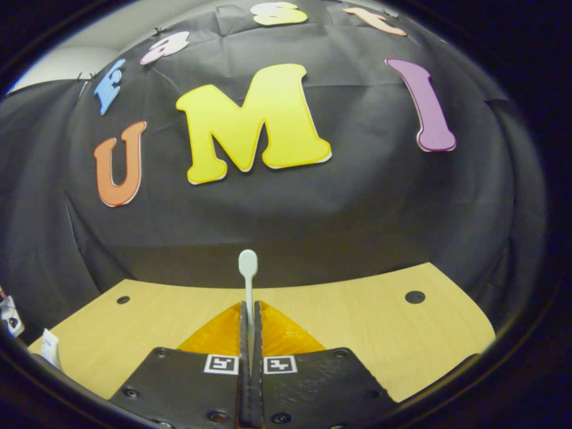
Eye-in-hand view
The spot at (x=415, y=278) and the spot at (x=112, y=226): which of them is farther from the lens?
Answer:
The spot at (x=112, y=226).
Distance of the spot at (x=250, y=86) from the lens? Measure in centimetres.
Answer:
About 38.5 cm.
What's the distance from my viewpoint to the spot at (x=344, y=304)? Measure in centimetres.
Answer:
About 37.4 cm.
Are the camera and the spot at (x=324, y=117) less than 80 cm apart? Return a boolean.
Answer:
True
